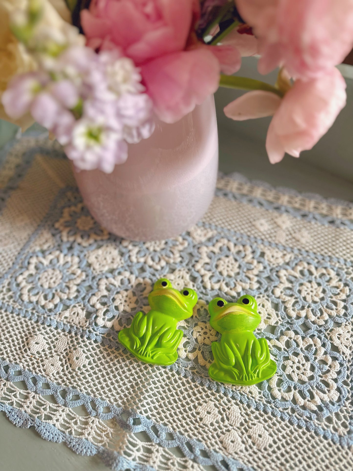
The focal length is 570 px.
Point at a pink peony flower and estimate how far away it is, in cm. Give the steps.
Position in the image: (294, 113)
Endpoints: (228, 116), (345, 97)
Span in pixels = √((345 - 228)² + (116 - 97)²) = 119 px
Actual span ≈ 8.2 cm
Distance from the camera = focal length · actual span / span in pixels = 570 · 8.2 / 119 = 39.3 cm
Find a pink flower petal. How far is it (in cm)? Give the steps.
Position in the image: (180, 81)
Endpoints: (152, 100), (215, 58)
Span in pixels = √((215 - 152)² + (100 - 58)²) = 76 px
Actual span ≈ 5.1 cm
Distance from the camera = focal length · actual span / span in pixels = 570 · 5.1 / 76 = 38.2 cm
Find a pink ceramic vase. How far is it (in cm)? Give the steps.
Position in the image: (158, 180)
Endpoints: (103, 225), (216, 134)
Span in pixels = √((216 - 103)² + (225 - 134)²) = 145 px
Actual span ≈ 13.0 cm
Distance from the camera = focal length · actual span / span in pixels = 570 · 13.0 / 145 = 51.1 cm
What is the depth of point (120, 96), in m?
0.35
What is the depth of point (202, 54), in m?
0.38
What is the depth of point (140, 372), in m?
0.52
